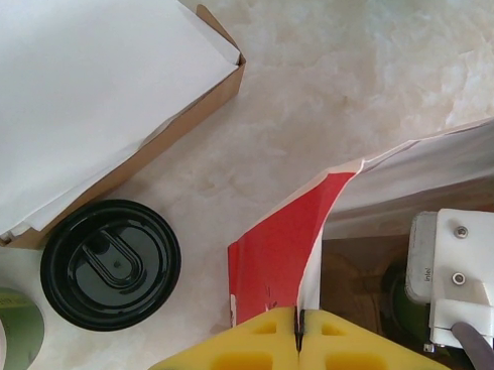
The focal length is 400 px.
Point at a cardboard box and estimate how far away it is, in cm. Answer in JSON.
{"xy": [215, 99], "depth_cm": 32.0}
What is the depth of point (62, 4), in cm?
29.0
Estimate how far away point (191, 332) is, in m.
0.310
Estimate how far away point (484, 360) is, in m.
0.112
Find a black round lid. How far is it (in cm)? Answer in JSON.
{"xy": [112, 255], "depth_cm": 28.4}
